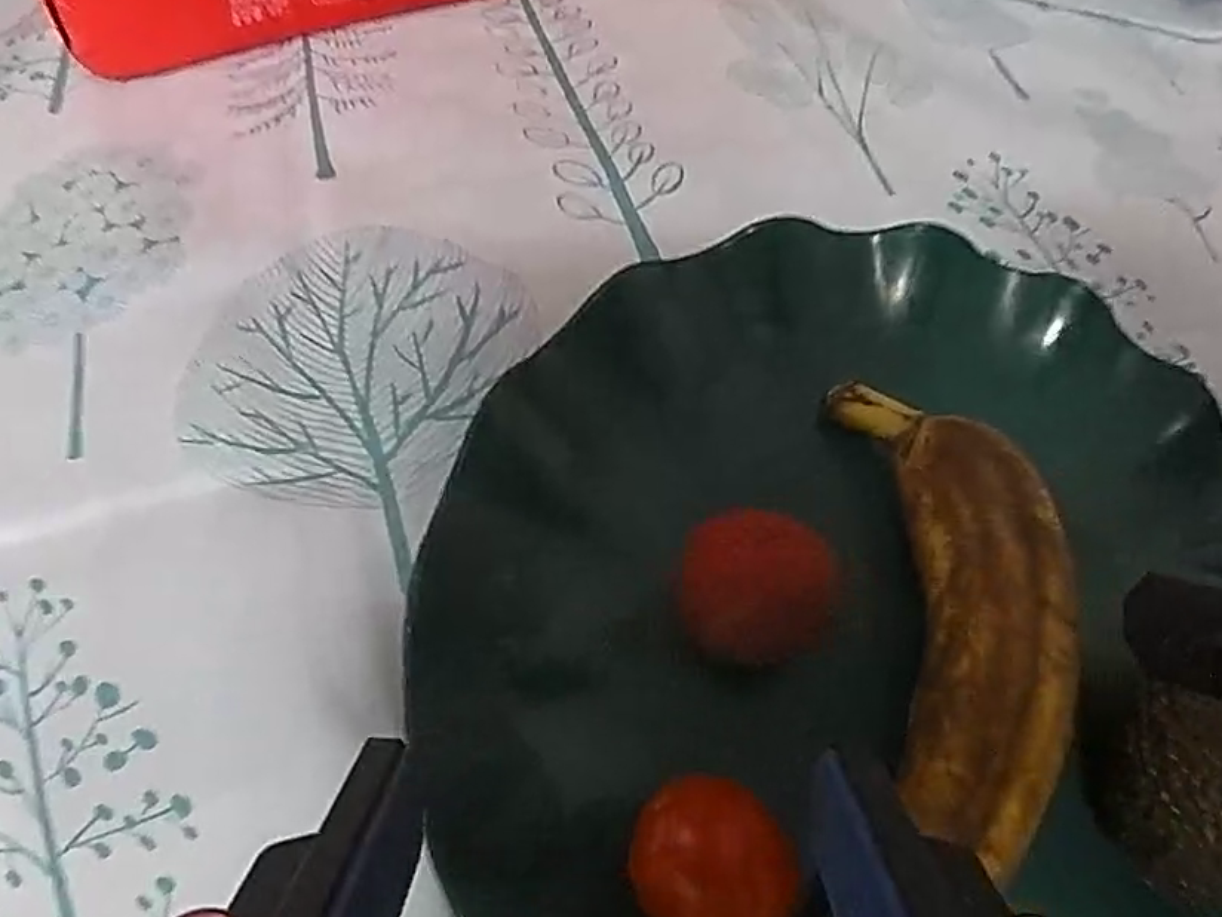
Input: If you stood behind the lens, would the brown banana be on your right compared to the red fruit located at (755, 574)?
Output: yes
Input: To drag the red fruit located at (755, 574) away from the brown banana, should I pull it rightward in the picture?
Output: no
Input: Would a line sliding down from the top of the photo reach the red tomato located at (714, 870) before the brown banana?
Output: no
